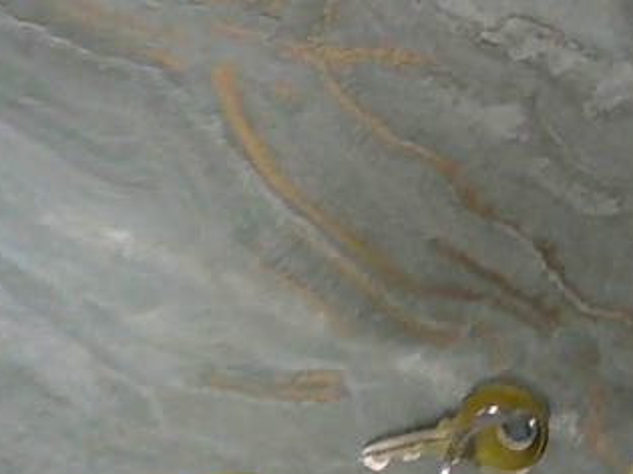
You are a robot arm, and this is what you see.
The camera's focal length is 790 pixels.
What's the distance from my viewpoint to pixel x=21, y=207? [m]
Maybe 0.134 m.
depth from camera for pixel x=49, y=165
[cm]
12.9 cm, roughly.
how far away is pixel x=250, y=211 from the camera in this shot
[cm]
12.1 cm from the camera.
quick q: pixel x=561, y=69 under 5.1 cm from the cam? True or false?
False.
